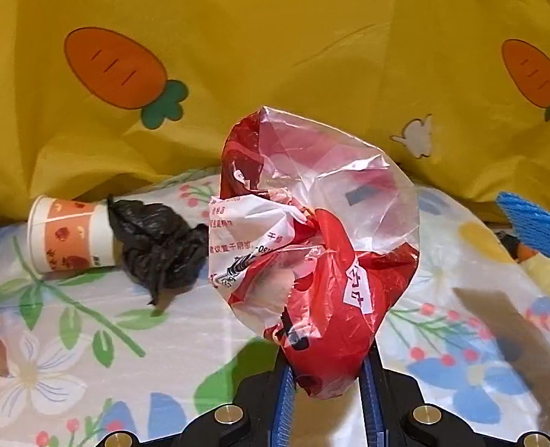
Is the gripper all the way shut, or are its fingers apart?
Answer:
Open, with its fingers apart.
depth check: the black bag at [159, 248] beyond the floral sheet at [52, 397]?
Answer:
yes
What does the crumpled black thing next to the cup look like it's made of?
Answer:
It looks like it's made of thin plastic.
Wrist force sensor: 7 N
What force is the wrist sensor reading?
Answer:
The wrist force sensor reads 7 N.
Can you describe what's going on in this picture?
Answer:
A gripper is at the bottom of the view, with a crumpled red and clear wrapper right at its fingertips. Behind it, a patterned cup lies on its side beside a scrunched black bag on a flowery sheet. A yellow cloth printed with carrots hangs across the back.
